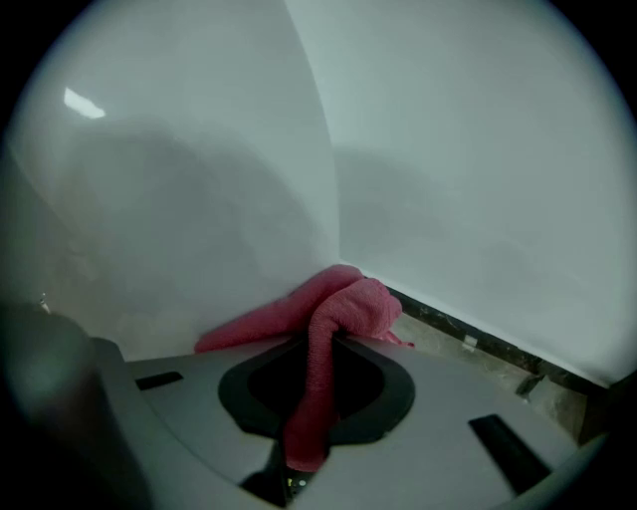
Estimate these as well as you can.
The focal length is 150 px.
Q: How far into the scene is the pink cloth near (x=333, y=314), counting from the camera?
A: Close to 10.0 cm.
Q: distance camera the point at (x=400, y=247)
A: 27.6 cm from the camera.
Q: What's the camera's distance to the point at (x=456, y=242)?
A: Looks like 18.8 cm.
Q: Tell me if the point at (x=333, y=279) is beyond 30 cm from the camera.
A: Nope
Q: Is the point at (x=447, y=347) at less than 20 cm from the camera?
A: Nope
